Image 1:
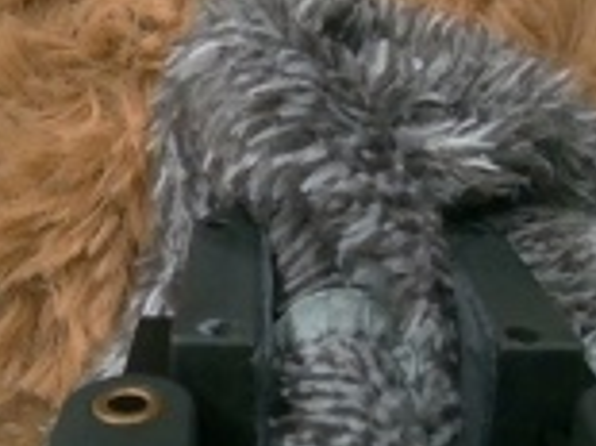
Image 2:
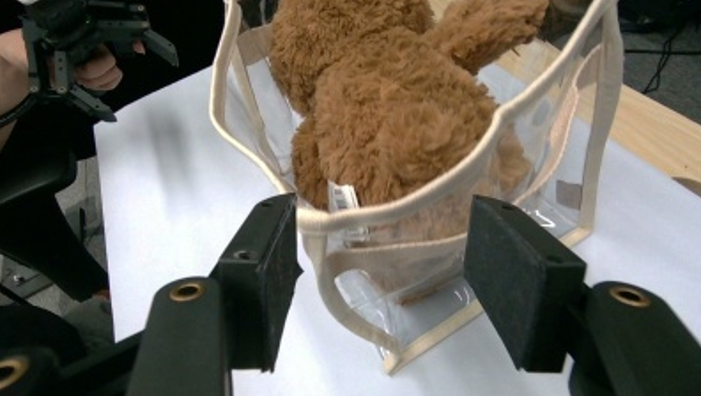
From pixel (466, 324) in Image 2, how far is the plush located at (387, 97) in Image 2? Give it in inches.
7.4in

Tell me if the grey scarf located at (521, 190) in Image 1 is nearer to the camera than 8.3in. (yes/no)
yes

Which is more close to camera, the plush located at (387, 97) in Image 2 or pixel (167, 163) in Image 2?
the plush located at (387, 97) in Image 2

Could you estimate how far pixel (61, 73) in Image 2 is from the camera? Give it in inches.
14.5in

